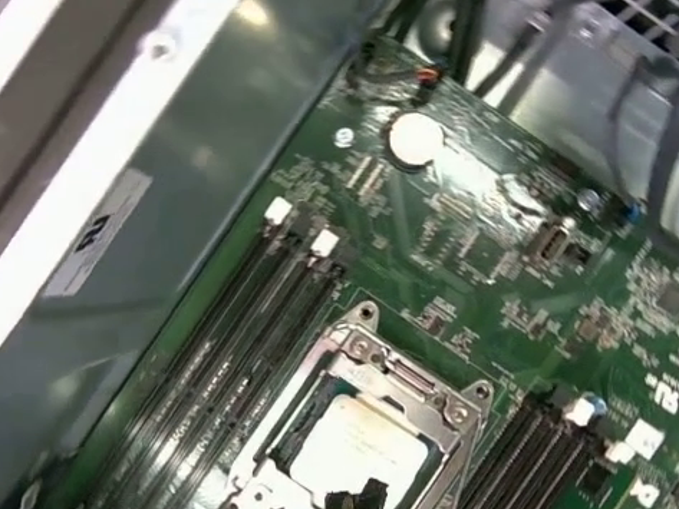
the spot at pixel x=79, y=119 vs the spot at pixel x=526, y=200 farther: the spot at pixel x=526, y=200
depth to the motherboard socket at x=437, y=402: 0.223 m
depth to the cpu at x=358, y=445: 0.215 m
the spot at pixel x=289, y=119 camera range: 0.216 m
the spot at pixel x=330, y=185 depth from viewpoint: 0.228 m
the spot at pixel x=227, y=374 depth from viewpoint: 0.219 m
line length the motherboard socket at x=437, y=402 to the cpu at x=358, y=445: 0.036 m
